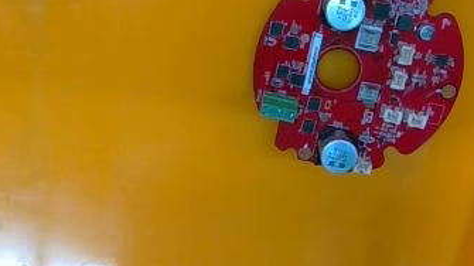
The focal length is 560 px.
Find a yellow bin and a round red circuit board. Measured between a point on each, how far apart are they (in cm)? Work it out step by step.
Yellow bin: at (92, 118), depth: about 25.6 cm
Round red circuit board: at (358, 65), depth: about 24.6 cm
Gap in the image plane: about 12.2 cm
Depth gap = 25.6 - 24.6 = 1.0 cm
Distance = sqrt(gap in the image plane^2 + depth gap^2) = sqrt(12.2^2 + 1.0^2) = 12.2 cm
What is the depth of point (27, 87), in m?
0.249
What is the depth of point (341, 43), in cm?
24.2
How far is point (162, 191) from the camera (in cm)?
27.2
